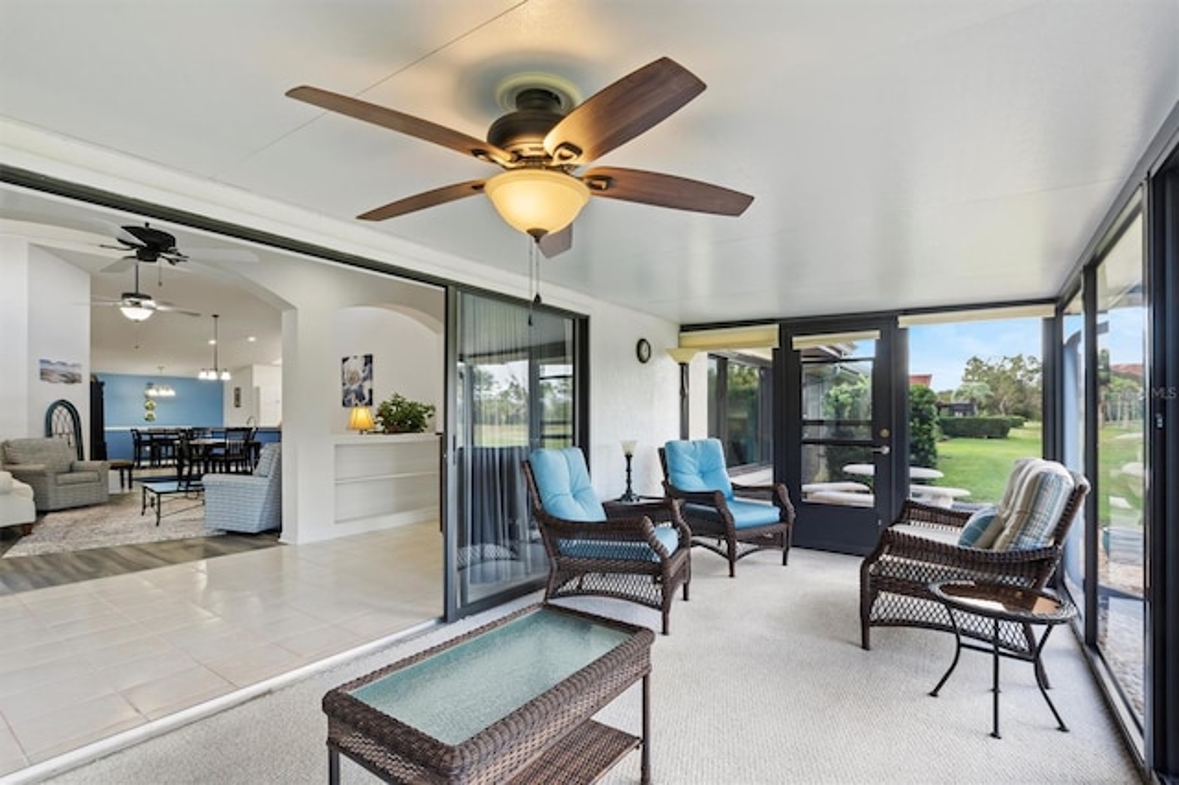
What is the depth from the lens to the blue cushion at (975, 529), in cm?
299.8
